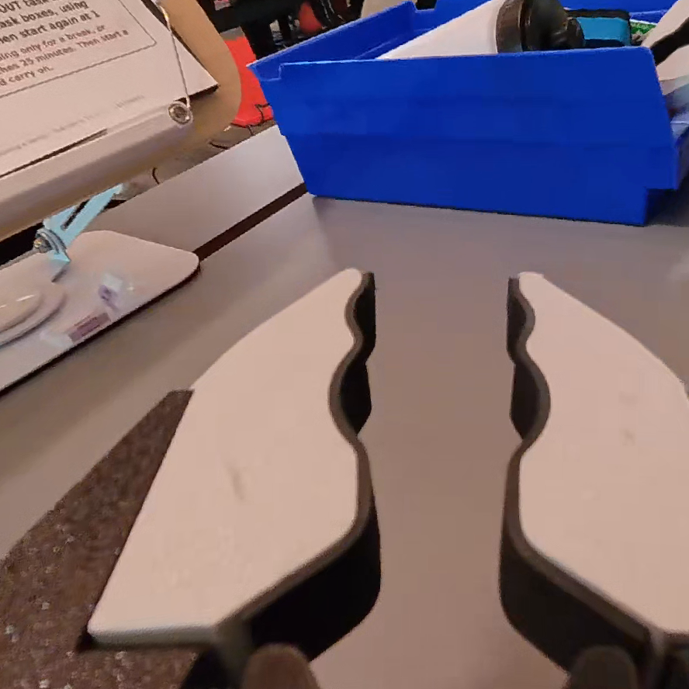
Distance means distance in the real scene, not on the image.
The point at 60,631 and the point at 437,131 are thirty-seven centimetres apart.
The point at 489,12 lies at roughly thirty-four centimetres from the camera.
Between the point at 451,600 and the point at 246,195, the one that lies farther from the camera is the point at 246,195.
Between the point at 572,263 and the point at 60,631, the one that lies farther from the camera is the point at 572,263.
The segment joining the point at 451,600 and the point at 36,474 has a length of twenty centimetres.
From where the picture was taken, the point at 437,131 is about thirty-eight centimetres away.
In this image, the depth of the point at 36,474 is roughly thirty-one centimetres.
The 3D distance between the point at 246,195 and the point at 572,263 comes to thirty centimetres.
